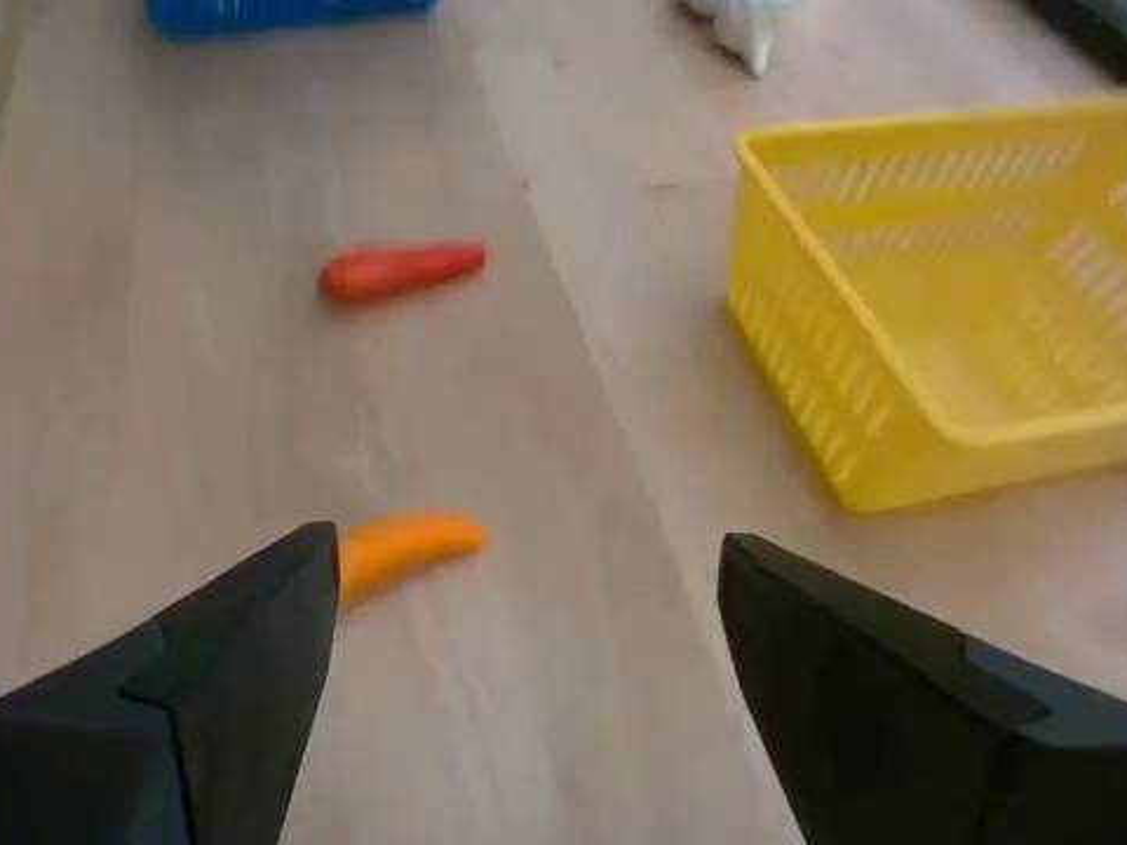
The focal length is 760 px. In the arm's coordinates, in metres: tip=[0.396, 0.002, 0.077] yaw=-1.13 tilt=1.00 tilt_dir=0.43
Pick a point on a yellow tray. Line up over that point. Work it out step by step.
Yellow tray: at (970, 249)
Going straight down, the gripper lands at: (509, 720)
Gap right in the picture ≈ 0.169 m
Gap up in the picture ≈ 0.161 m
Picture right, in the arm's axes = (cos(yaw), sin(yaw)) = (cos(-1.13), sin(-1.13)) = (0.427, -0.904)
Picture up, in the arm's axes = (-sin(yaw), cos(yaw)) = (0.904, 0.427)
Move = gap right × picture right + gap up × picture up = 0.169 × (0.427, -0.904) + 0.161 × (0.904, 0.427) = (0.218, -0.084) m
New position = tip + move = (0.396, 0.002) + (0.218, -0.084) = (0.614, -0.082) m
Distance to move = √(0.218² + (-0.084)²) = 0.234 m
Lined up already (within 0.02 m)? 0.234 ≥ 0.02, so no
